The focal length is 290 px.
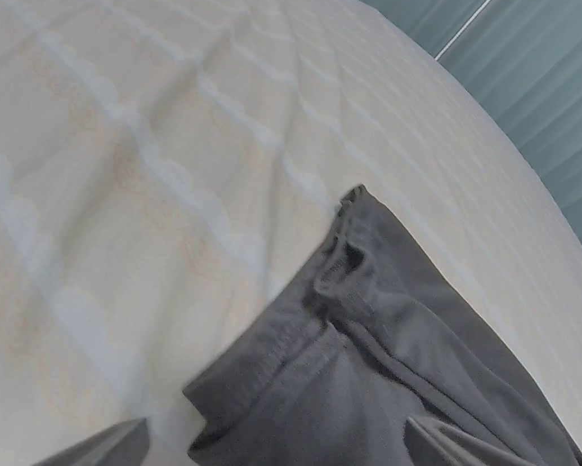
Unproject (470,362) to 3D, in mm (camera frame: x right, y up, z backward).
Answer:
(114, -77, -155)

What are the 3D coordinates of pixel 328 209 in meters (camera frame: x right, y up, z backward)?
(0.024, 0.015, -0.186)

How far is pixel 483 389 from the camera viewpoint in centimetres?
15.4

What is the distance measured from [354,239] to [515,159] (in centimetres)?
94.5

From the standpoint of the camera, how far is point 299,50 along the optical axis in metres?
0.317

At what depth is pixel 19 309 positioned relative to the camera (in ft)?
0.256

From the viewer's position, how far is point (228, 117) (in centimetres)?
18.8

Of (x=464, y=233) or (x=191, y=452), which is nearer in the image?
(x=191, y=452)

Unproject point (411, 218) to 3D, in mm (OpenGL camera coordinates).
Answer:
(98, 14, -233)

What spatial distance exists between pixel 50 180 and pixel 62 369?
0.084 m

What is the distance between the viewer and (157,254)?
0.116 m

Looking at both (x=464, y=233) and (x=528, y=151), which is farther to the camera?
(x=528, y=151)

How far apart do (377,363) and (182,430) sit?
0.089 metres

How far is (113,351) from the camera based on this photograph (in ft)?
0.288

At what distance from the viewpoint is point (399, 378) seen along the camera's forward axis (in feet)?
0.403

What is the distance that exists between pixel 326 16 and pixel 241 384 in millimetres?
645

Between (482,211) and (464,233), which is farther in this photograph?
(482,211)

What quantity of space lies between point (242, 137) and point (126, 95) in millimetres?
76

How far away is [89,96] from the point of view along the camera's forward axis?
5.64 inches

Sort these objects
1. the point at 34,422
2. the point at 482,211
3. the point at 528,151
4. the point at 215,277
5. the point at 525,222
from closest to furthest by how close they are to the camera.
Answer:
the point at 34,422 < the point at 215,277 < the point at 482,211 < the point at 525,222 < the point at 528,151

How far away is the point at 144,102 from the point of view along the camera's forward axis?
15.9cm

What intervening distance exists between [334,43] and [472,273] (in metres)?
0.374

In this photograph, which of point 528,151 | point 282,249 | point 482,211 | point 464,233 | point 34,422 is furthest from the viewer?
point 528,151
